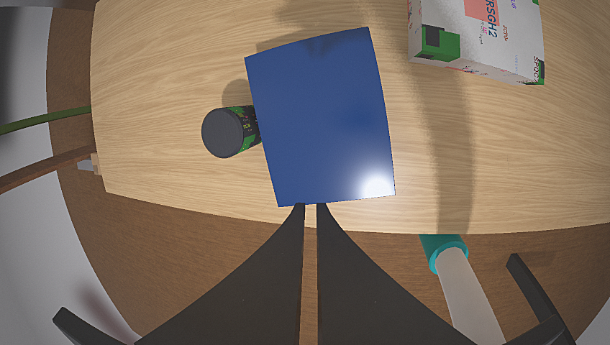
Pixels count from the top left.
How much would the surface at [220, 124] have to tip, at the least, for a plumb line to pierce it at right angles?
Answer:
about 0°
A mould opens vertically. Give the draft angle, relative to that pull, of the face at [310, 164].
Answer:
about 90°
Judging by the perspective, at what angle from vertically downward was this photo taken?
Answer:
about 22°
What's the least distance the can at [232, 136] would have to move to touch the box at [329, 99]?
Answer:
about 1.1 cm
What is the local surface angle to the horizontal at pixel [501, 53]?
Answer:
about 0°
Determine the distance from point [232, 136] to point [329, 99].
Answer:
about 14.0 cm
